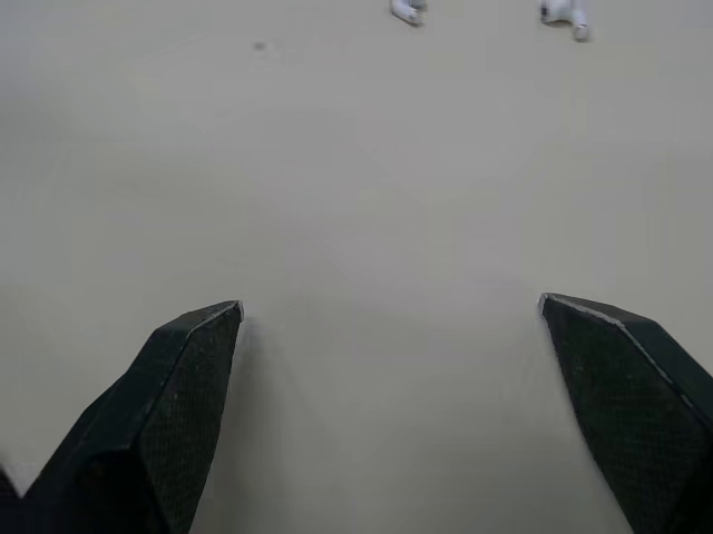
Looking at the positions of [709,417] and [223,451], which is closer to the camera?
[709,417]

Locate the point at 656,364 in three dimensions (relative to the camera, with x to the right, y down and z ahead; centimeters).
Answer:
(4.5, 1.5, 6.5)

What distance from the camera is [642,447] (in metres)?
0.068

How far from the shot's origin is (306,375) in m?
0.100

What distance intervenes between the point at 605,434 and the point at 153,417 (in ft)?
0.249

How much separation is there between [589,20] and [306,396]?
196mm

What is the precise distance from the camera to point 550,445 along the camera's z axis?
8.9cm

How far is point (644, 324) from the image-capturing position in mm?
73

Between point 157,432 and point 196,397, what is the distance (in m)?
0.013

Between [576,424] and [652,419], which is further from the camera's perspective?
[576,424]

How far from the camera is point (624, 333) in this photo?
2.84 inches

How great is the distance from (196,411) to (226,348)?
16 millimetres

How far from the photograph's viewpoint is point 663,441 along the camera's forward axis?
64 millimetres

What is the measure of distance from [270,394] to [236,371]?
0.034ft

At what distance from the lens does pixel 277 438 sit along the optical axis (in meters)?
0.094

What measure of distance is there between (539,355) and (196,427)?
74mm

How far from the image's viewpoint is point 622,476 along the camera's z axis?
0.073m

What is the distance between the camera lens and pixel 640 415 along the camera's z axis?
0.068 metres

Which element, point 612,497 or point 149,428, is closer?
point 149,428

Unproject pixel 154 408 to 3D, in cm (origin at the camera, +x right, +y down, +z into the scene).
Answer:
(-2.9, 2.0, 6.0)

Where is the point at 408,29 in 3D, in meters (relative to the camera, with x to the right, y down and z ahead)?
(0.022, -0.104, 0.188)
